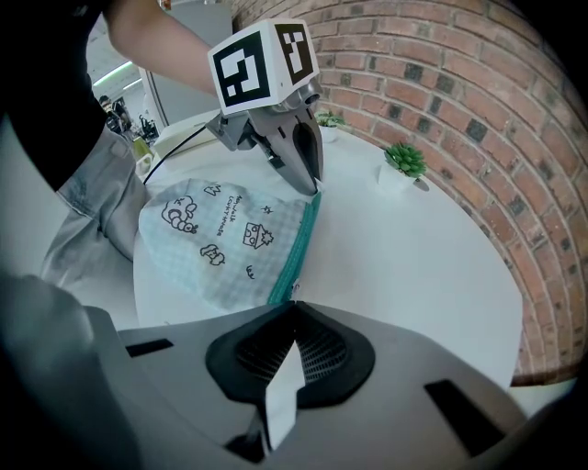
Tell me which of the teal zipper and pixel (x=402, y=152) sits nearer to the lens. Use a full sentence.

In this photo, of the teal zipper and pixel (x=402, y=152), the one closer to the camera is the teal zipper.

